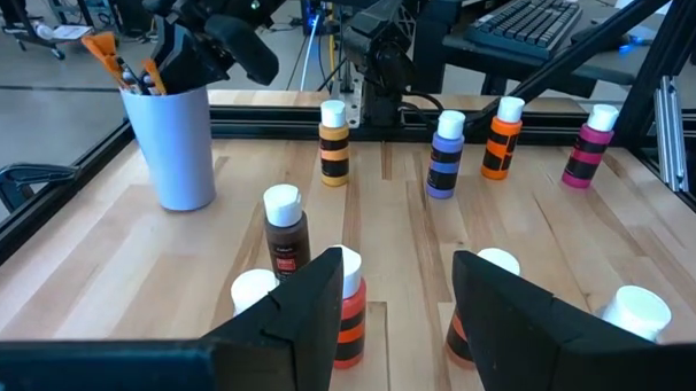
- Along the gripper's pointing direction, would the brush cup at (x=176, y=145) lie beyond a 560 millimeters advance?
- No
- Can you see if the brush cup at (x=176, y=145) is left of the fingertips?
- Yes
